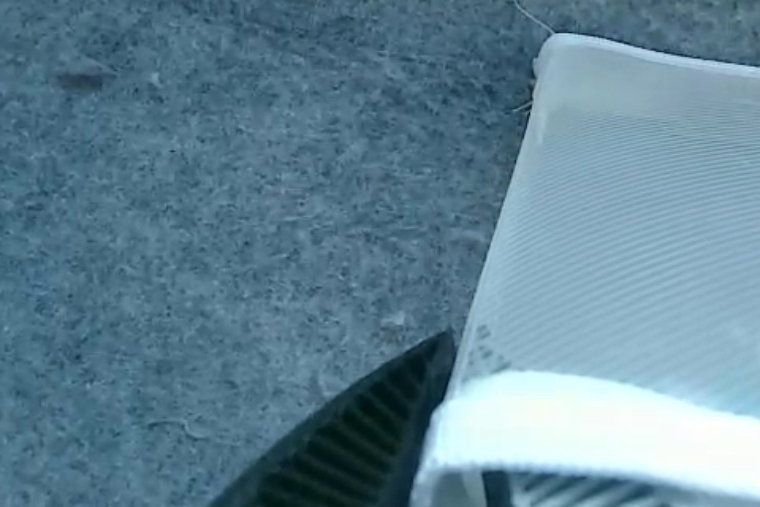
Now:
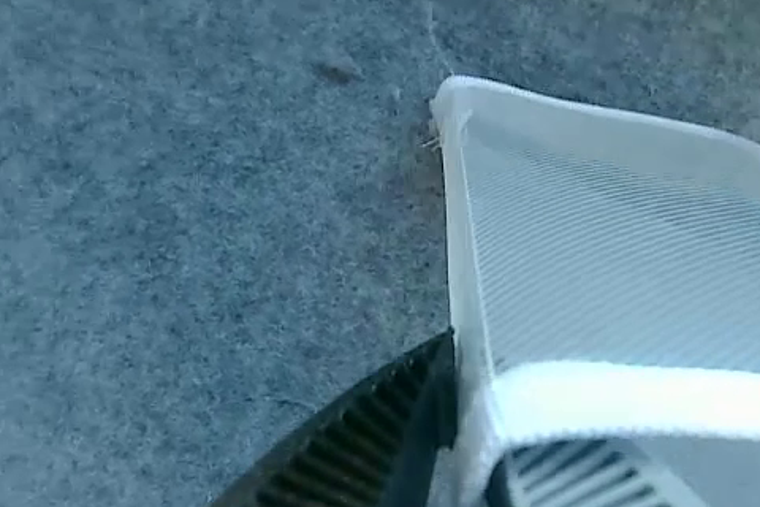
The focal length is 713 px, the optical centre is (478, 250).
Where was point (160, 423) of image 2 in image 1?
[39, 487]
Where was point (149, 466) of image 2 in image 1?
out of view
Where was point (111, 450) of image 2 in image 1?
out of view
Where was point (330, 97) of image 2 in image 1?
[89, 106]
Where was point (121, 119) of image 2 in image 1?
out of view
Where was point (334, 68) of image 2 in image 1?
[81, 75]
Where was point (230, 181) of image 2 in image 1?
[18, 227]
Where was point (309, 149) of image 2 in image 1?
[86, 168]
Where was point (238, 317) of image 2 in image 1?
[76, 361]
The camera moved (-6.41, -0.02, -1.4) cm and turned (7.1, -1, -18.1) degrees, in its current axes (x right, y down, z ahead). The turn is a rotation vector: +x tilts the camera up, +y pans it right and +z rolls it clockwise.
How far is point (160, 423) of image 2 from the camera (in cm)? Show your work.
Same point in image 1: (39, 487)
Lens distortion: small
Corrected for the turn = (39, 487) rotated by (-7.1, 1, 18.1) degrees = (-27, 431)
Shift in x = -27 - 160 = -187 px
Pixels from centre = -27 - 478 = -505 px
Depth = (focal length * move right - pixels from centre * move ahead) / shift = (713 * (-6.41) - (-505) * (-1.4)) / (-187) = (-4570.33 - 707) / (-187) = -5277.33 / (-187) = 28.2 cm
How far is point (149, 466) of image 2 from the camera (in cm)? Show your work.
Same point in image 1: out of view, so can't triangulate
Depth ~ 27.9 cm
